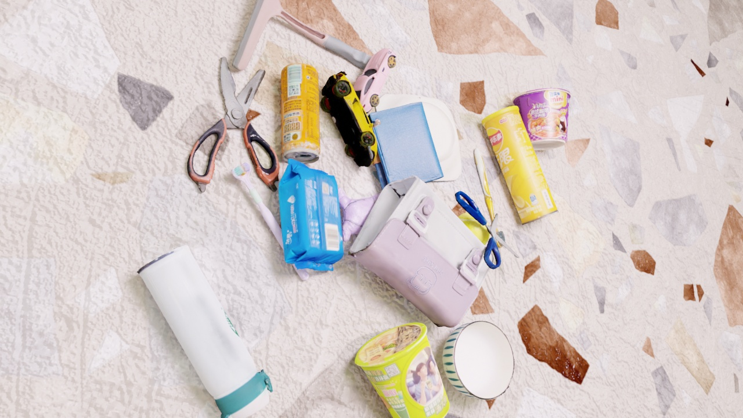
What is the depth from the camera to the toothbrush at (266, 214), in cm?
75.7
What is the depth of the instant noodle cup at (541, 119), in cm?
103.1
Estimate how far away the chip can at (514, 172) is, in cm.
98.9
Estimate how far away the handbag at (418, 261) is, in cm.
79.7
